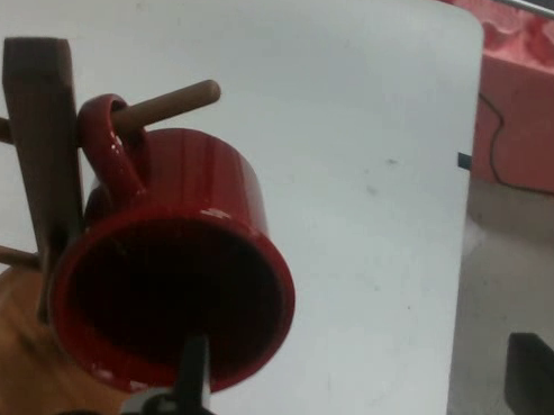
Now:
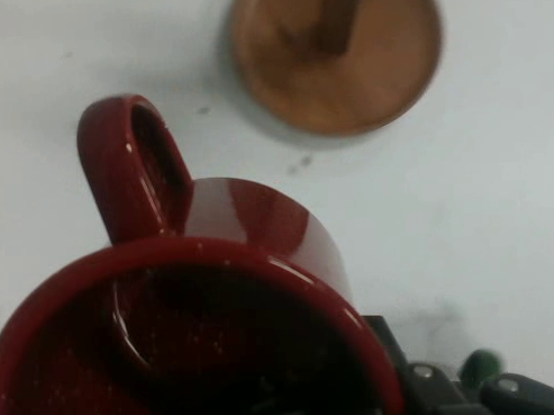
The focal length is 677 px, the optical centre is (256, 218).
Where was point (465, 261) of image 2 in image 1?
out of view
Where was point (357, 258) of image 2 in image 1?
out of view
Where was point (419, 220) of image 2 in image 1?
out of view
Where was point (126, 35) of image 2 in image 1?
out of view
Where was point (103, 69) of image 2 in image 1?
out of view
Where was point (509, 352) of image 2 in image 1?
out of view
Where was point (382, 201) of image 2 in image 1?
out of view
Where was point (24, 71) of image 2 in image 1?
out of view
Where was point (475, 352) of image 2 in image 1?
out of view
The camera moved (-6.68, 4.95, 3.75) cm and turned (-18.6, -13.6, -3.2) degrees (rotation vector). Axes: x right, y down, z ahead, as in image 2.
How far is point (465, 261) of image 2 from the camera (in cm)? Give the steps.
Match in image 1: out of view, so can't triangulate
Depth by eye ≈ 46.1 cm
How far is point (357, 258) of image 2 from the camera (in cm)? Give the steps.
Match in image 1: out of view, so can't triangulate
Depth by eye ≈ 46.3 cm
